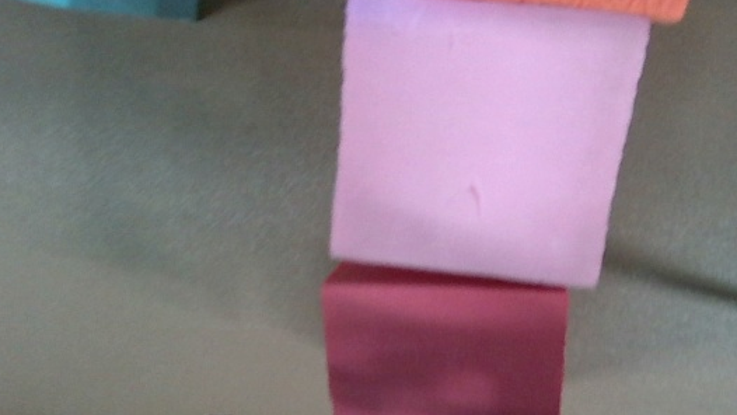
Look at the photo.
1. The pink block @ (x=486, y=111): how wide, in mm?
~61 millimetres
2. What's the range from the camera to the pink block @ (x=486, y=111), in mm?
~116 millimetres
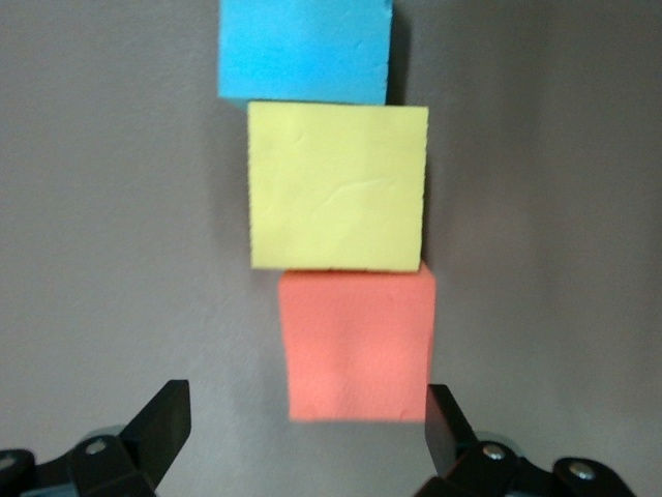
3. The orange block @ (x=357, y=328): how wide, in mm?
~59 millimetres
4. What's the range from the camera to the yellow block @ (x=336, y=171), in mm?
~147 millimetres
